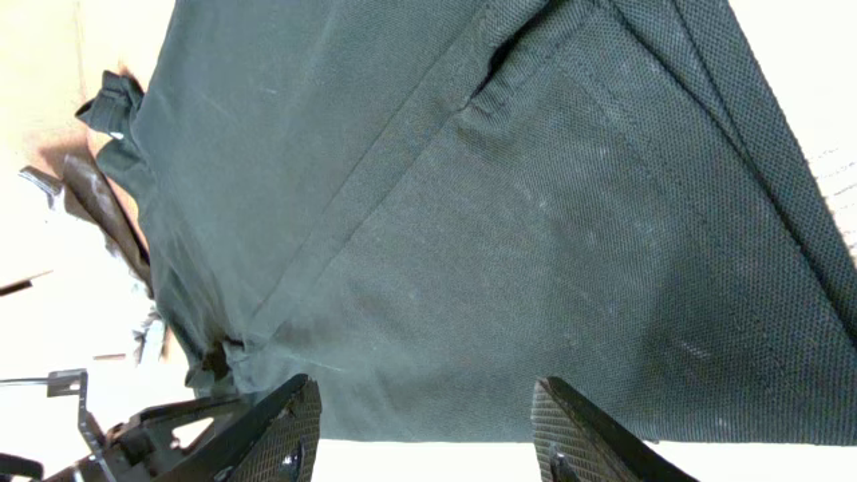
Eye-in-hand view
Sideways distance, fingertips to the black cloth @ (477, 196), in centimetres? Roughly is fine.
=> 2 centimetres right, more or less.
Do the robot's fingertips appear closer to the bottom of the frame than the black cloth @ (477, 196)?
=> Yes.
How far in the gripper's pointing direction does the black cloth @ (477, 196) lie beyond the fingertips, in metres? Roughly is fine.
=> 0.09 metres more.
